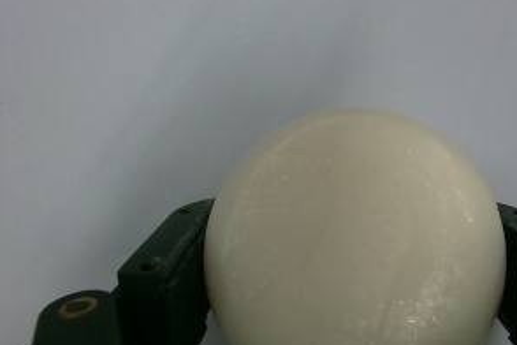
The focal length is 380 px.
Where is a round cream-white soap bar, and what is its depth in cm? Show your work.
Pixel: (356, 247)
Edges: (204, 259), (503, 259)
Size in the image = 503 - 204 = 299 px
True size ≈ 5.9 cm
Distance = focal length · true size / size in the image = 380 · 5.9 / 299 = 7.5 cm
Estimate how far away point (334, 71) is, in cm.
12.7
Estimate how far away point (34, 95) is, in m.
0.13
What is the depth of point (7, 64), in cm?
13.2
